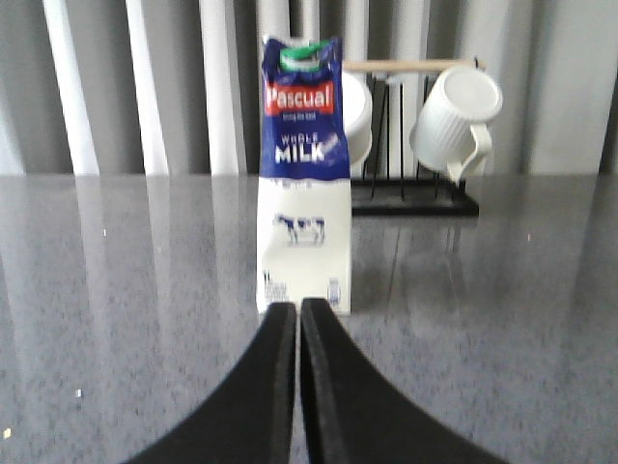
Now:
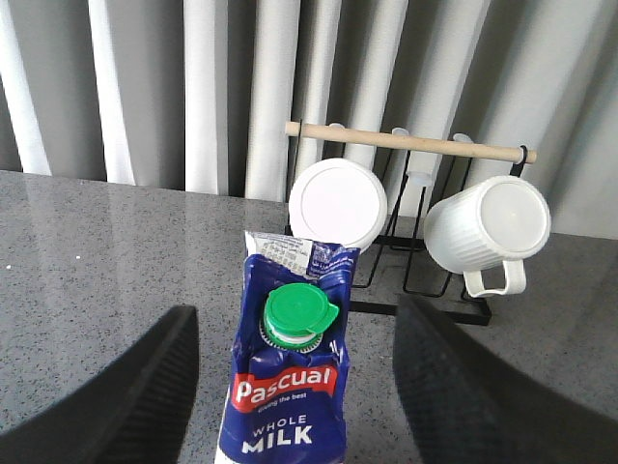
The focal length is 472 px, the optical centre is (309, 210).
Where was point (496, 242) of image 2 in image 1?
[460, 108]
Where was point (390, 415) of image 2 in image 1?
[399, 252]
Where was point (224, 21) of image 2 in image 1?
[232, 20]
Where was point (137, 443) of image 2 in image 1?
on the gripper
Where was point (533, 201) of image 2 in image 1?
[486, 83]
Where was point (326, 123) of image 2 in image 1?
hidden
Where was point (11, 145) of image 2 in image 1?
[64, 155]
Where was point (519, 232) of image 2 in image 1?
[478, 102]
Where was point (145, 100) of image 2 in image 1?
[174, 95]
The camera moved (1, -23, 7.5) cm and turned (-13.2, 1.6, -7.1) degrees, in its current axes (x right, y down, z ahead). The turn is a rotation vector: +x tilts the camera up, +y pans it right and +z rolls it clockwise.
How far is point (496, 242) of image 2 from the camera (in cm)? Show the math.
In image 1: (460, 108)
Lens distortion: small
Corrected for the turn = (460, 108) rotated by (13.2, -1.6, 7.1) degrees = (476, 9)
Shift in y = 9 − 242 = -233 px
Pixels from centre = 9 − 210 = -201 px
Depth = (focal length × move down − pixels from centre × move ahead) / shift = (472 × (-23) − (-201) × 7.5) / (-233) = (-10856 − (-1507.5)) / (-233) = -9348.5 / (-233) = 40.1 cm
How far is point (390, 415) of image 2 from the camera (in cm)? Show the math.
In image 1: (399, 252)
Lens distortion: small
Corrected for the turn = (399, 252) rotated by (13.2, -1.6, 7.1) degrees = (387, 153)
Shift in y = 153 − 415 = -262 px
Pixels from centre = 153 − 210 = -57 px
Depth = (focal length × move down − pixels from centre × move ahead) / shift = (472 × (-23) − (-57) × 7.5) / (-262) = (-10856 − (-427.5)) / (-262) = -10428.5 / (-262) = 39.8 cm
